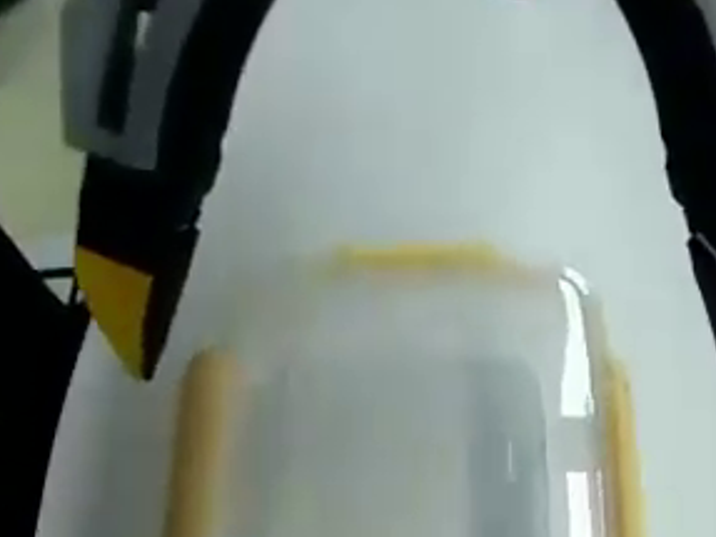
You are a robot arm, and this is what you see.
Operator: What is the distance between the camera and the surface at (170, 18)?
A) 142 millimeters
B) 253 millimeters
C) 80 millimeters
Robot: C
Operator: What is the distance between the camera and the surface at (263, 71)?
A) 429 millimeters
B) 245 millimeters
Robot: A
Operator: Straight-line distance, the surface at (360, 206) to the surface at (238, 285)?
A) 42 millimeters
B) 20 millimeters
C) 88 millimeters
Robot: C
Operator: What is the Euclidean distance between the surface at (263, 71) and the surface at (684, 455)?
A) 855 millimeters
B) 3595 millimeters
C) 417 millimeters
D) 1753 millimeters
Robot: C
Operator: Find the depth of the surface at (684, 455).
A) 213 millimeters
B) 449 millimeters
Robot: A
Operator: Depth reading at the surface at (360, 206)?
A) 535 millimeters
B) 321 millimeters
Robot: B
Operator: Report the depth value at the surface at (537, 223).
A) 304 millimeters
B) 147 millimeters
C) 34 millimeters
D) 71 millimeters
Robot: A
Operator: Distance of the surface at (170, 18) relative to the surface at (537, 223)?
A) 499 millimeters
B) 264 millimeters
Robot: B
